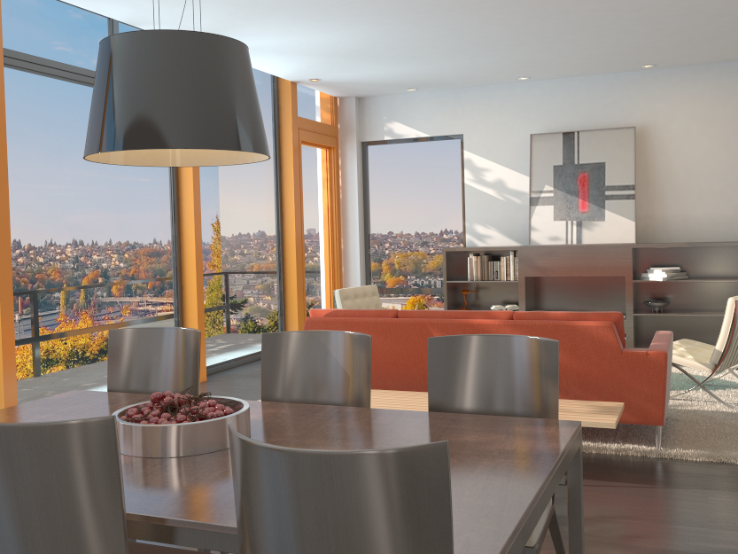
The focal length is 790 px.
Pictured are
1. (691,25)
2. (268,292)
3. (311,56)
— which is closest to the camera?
(691,25)

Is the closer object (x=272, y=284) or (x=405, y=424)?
(x=405, y=424)

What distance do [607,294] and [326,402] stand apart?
20.1 ft

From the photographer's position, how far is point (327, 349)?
3.16m

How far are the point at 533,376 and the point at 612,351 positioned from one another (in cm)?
195

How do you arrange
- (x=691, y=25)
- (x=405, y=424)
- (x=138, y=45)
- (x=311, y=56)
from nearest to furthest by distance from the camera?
(x=138, y=45), (x=405, y=424), (x=691, y=25), (x=311, y=56)

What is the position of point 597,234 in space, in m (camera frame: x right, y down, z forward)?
(2.60, -0.48, 8.87)

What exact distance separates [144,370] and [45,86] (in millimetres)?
3430

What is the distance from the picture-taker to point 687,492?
3.97 m

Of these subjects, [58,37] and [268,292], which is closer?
[58,37]

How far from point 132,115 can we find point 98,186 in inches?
179

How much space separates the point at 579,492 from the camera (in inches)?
101

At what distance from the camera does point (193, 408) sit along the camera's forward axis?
247cm

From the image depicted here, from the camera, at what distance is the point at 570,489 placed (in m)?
2.58

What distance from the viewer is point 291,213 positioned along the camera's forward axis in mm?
9167

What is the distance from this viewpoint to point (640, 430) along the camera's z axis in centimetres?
507

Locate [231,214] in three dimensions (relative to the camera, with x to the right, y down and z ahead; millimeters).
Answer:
(-1443, -663, 8287)

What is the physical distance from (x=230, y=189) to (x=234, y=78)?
6.05 metres

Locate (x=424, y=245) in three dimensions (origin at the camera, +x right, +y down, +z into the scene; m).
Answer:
(0.72, -0.40, 10.15)

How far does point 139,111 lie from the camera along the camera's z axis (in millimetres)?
2212

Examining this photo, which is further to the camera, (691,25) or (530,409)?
(691,25)

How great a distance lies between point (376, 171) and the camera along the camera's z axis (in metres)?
10.3

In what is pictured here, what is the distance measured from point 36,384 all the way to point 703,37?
6.62m
